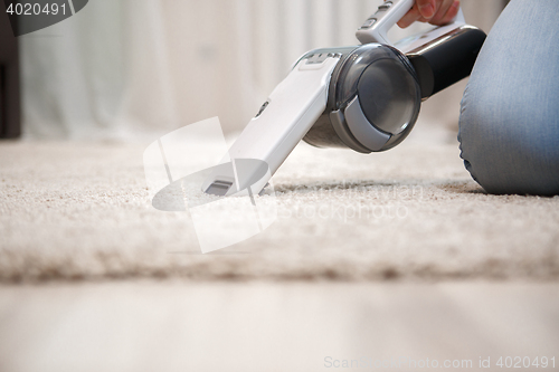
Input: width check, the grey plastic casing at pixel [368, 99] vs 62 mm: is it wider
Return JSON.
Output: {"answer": true}
